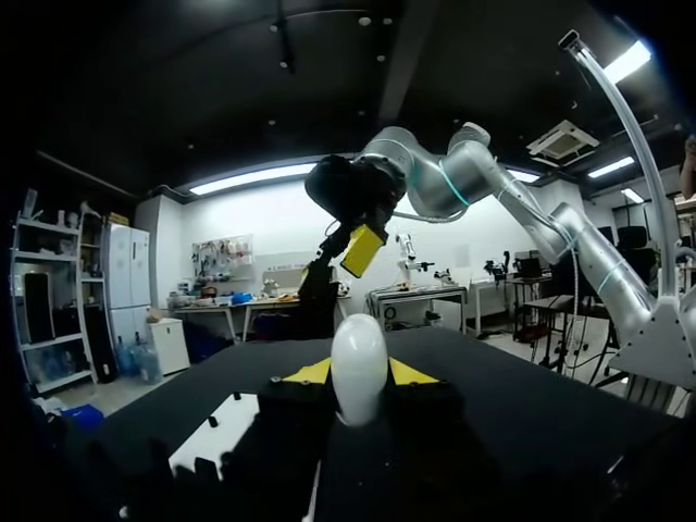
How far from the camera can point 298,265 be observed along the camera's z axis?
3084 mm

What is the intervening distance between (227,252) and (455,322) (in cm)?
349.3

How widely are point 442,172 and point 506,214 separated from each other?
380.7 centimetres

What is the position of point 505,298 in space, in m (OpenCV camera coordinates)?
(2.273, 0.398, 3.188)

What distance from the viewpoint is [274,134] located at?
269.7 cm

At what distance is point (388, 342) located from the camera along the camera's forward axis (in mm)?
594

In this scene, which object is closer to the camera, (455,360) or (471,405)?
(471,405)

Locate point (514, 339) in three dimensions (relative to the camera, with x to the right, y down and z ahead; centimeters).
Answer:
(187.6, 82.2, 232.5)

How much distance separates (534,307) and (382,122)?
2844 mm

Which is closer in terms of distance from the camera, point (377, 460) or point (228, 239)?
point (377, 460)

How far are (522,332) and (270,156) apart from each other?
4.039m

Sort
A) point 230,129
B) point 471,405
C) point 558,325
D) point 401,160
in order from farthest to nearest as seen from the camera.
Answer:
point 230,129, point 558,325, point 401,160, point 471,405

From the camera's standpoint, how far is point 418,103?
8.069ft

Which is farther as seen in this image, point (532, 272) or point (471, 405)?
point (532, 272)

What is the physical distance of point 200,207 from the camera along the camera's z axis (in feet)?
10.198

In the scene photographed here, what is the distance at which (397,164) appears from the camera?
30.5 centimetres

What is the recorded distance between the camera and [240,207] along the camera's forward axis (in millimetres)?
3127

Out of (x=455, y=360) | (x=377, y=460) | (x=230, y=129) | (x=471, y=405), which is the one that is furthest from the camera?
(x=230, y=129)

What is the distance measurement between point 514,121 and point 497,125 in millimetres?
336

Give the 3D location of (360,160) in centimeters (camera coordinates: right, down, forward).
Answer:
(-0.5, -16.8, 31.1)

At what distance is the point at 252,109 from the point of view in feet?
7.228

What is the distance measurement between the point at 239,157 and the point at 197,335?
8.506 ft

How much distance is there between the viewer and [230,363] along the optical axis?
448 mm
